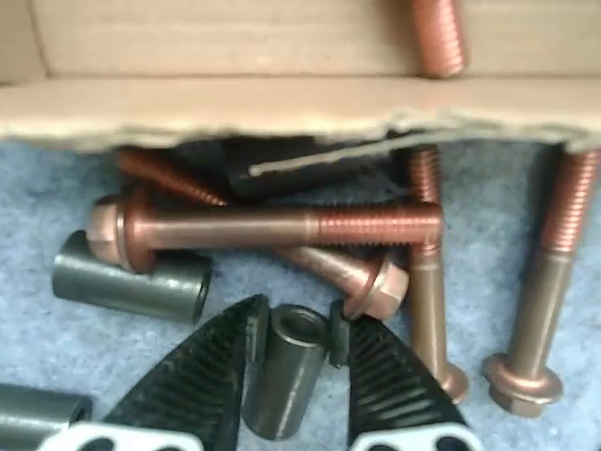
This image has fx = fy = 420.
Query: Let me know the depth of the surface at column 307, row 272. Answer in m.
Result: The surface at column 307, row 272 appears at a camera distance of 0.114 meters.
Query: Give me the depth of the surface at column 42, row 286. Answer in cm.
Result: Looking through the camera, the surface at column 42, row 286 is about 11.7 centimeters away.
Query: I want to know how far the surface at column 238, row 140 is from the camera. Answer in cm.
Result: The camera sees the surface at column 238, row 140 at a depth of 9.1 centimeters.
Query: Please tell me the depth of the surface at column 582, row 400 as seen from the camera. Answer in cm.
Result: The estimated depth of the surface at column 582, row 400 from the camera is 12.9 centimeters.
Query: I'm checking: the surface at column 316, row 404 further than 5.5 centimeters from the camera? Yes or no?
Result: Yes.
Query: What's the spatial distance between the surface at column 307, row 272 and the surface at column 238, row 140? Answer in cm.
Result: Measured point to point, the surface at column 307, row 272 and the surface at column 238, row 140 are 4.2 centimeters apart.
